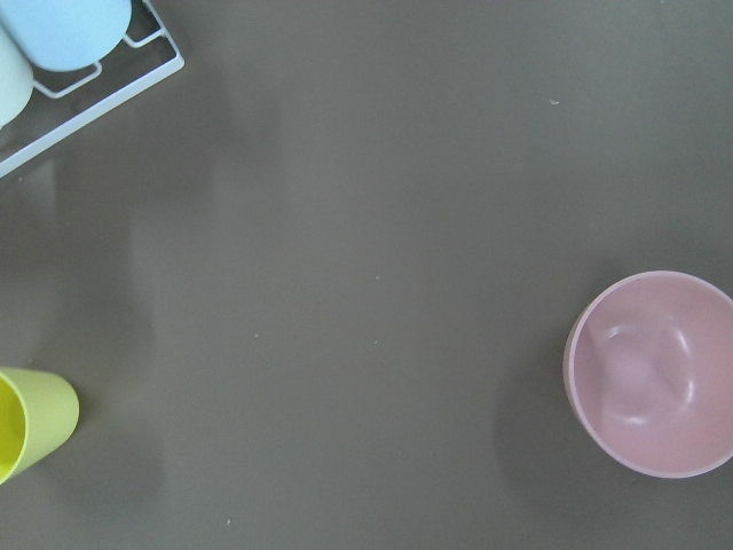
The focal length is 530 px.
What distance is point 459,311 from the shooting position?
1.323ft

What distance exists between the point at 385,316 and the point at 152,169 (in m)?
0.209

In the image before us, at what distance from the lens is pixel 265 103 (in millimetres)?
415

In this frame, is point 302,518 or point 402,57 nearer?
point 302,518

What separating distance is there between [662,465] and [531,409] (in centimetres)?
9.1

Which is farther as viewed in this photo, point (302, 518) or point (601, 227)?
point (601, 227)

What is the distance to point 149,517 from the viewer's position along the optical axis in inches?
14.84

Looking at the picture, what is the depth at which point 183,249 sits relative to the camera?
0.399 meters

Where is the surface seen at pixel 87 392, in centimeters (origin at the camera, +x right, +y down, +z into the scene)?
(-20.2, 8.3, 38.5)

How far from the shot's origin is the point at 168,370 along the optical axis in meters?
0.388

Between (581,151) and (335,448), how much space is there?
29.7cm

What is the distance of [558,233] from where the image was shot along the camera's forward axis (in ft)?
1.357

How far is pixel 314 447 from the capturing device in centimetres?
38.7

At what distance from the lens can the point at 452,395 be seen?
39.6 cm

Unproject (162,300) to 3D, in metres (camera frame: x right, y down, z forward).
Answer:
(-0.152, 0.017, 0.394)

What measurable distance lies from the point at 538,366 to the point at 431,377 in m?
0.082

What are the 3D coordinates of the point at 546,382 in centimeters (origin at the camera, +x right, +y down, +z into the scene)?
(13.5, 7.8, 40.1)

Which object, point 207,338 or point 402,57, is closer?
point 207,338

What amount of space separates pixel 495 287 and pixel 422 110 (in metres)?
0.150

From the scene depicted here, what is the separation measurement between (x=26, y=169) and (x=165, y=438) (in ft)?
0.749

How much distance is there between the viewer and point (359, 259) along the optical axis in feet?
1.327
